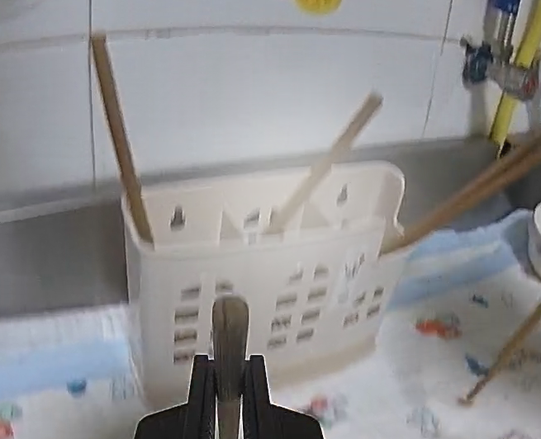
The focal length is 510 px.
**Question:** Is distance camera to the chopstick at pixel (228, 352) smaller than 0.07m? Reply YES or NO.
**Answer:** NO

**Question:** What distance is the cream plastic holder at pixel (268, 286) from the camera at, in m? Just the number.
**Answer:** 0.291

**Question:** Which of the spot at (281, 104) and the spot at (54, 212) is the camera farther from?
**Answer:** spot at (281, 104)

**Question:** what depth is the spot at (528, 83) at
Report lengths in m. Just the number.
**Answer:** 0.436

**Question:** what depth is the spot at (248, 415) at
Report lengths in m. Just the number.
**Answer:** 0.098

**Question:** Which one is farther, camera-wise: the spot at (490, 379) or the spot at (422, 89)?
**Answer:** spot at (422, 89)

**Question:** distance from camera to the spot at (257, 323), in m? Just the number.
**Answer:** 0.307

